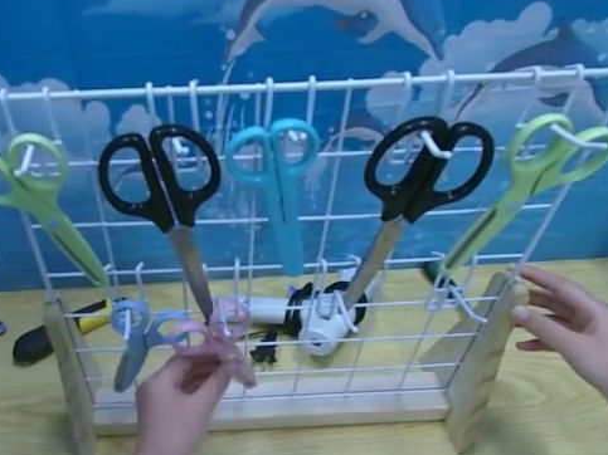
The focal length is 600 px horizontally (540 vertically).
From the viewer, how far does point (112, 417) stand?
0.536m

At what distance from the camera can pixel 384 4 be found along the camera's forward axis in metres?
0.576

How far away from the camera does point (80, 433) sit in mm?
482

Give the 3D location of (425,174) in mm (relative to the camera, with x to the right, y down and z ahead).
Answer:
(69, -33, 384)

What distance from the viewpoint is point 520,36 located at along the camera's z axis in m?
0.632

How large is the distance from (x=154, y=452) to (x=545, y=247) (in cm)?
59.7

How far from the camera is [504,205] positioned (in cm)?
40.8

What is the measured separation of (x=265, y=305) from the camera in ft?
2.250

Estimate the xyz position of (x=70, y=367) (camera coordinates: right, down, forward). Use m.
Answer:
(-0.188, 0.124, 0.451)

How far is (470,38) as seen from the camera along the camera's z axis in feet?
2.038

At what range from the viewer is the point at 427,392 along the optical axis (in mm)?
590

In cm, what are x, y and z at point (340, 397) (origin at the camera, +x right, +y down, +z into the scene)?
(3.5, 18.1, 57.0)

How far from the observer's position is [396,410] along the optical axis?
58.5 cm
